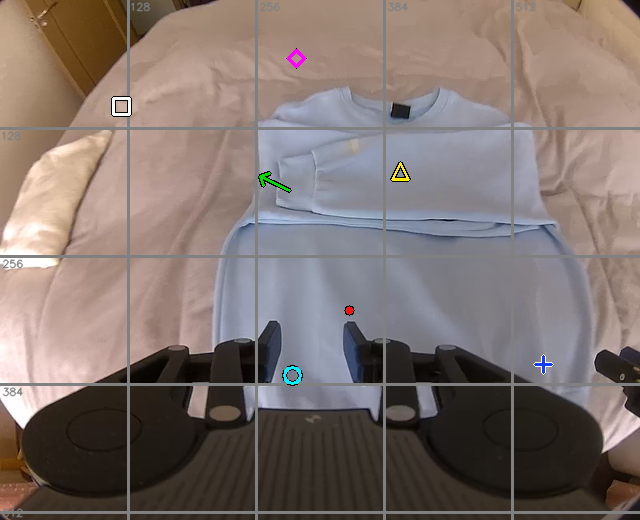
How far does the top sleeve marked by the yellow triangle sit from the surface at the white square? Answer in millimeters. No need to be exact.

617

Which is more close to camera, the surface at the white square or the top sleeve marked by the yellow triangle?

top sleeve marked by the yellow triangle

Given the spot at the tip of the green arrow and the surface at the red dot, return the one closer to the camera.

surface at the red dot

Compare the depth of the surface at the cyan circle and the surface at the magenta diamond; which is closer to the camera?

surface at the cyan circle

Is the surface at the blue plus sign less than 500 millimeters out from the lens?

yes

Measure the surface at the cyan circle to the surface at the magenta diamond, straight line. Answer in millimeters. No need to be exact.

578

